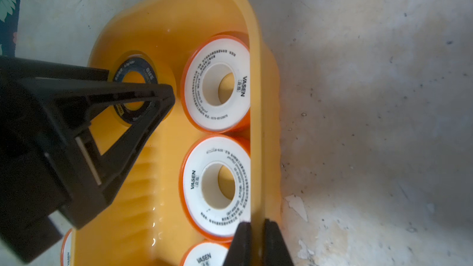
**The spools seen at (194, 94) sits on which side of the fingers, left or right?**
Left

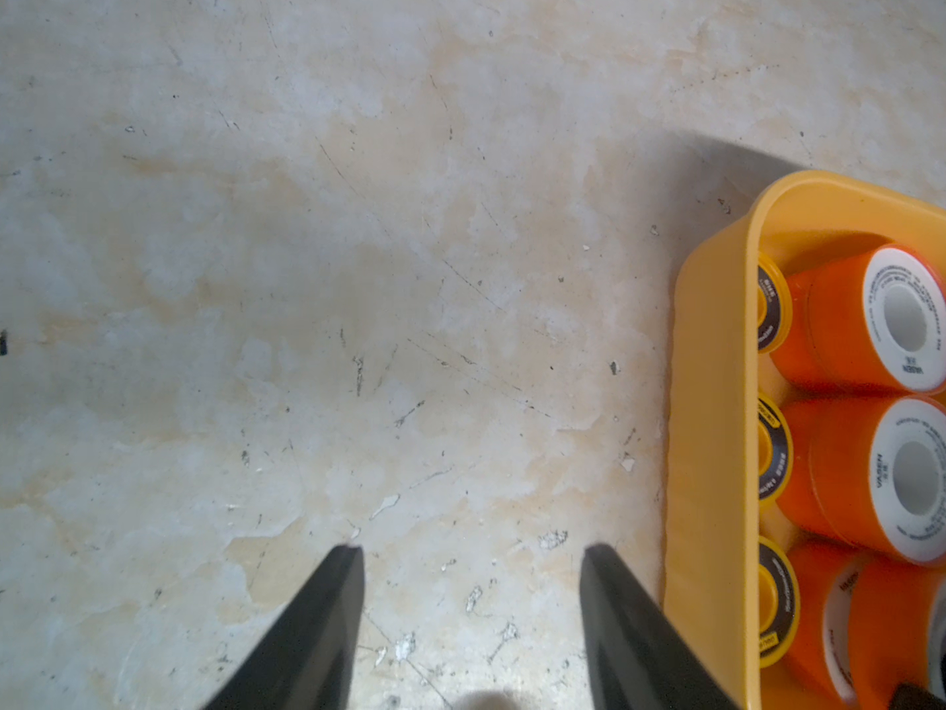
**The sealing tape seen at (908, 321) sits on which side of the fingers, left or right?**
Right

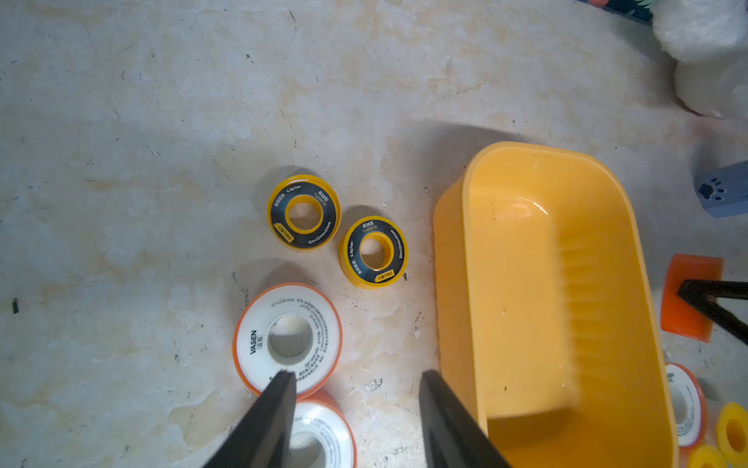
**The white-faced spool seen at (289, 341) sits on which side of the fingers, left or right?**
Left

